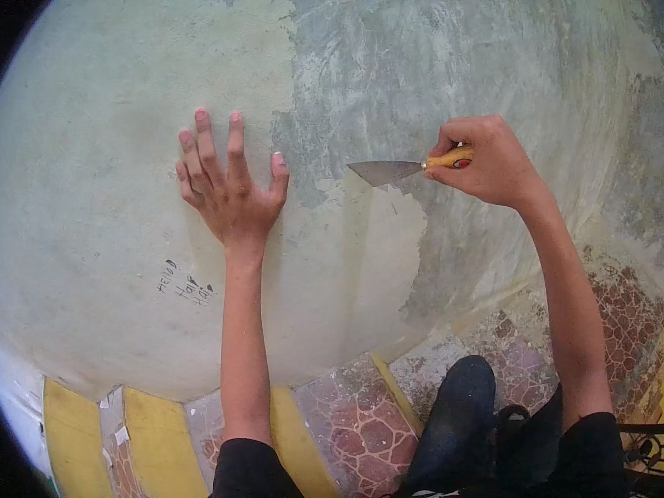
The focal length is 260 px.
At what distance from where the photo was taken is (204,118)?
20.8cm

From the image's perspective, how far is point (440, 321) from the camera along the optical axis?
850 millimetres

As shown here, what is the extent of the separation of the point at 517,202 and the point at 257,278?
0.30 metres

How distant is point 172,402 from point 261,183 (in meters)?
0.76

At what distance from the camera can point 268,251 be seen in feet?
1.20

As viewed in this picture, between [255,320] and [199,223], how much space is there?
142 millimetres

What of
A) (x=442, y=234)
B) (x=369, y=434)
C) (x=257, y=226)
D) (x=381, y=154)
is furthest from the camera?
(x=369, y=434)

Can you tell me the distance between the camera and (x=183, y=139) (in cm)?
21.4

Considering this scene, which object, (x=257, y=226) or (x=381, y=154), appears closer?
(x=257, y=226)

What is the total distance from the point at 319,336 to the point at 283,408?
0.32 meters

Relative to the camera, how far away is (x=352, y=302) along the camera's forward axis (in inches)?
21.12

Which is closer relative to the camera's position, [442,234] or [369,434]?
[442,234]

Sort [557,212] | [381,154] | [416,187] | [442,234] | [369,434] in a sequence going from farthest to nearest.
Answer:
1. [369,434]
2. [442,234]
3. [416,187]
4. [381,154]
5. [557,212]

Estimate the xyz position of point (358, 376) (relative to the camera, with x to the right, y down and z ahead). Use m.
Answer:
(0.073, 0.390, 0.706)

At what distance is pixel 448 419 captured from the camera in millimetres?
428

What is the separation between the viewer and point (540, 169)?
19.09 inches

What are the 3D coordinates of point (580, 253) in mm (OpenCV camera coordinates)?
(1624, 37, 1077)

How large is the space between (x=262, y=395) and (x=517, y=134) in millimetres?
648

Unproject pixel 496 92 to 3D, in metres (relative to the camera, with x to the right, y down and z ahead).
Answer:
(0.273, -0.270, 0.304)

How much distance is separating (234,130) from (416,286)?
0.53m

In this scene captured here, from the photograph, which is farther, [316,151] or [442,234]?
[442,234]

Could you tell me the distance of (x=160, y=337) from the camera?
393 millimetres

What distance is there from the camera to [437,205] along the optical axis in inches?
17.15
